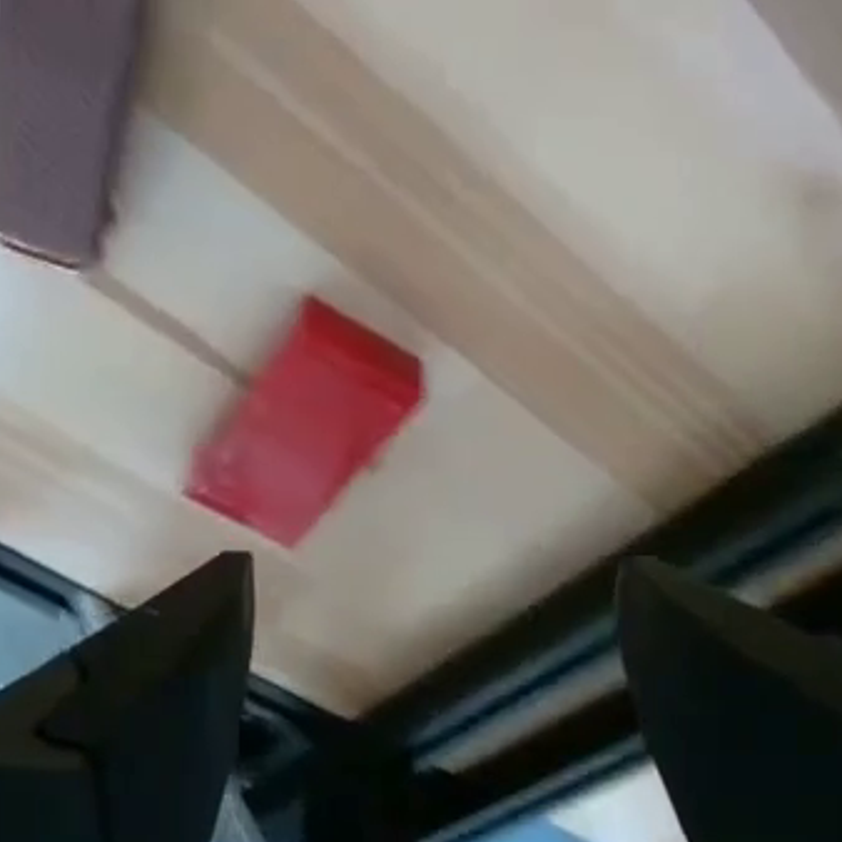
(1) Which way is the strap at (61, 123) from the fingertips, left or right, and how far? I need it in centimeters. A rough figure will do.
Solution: left by 7
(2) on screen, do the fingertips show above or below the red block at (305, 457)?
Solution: below
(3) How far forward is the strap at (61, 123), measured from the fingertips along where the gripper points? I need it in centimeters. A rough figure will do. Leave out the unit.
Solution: 6
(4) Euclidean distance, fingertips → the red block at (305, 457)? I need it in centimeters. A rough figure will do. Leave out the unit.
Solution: 10
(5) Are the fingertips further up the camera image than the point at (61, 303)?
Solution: no
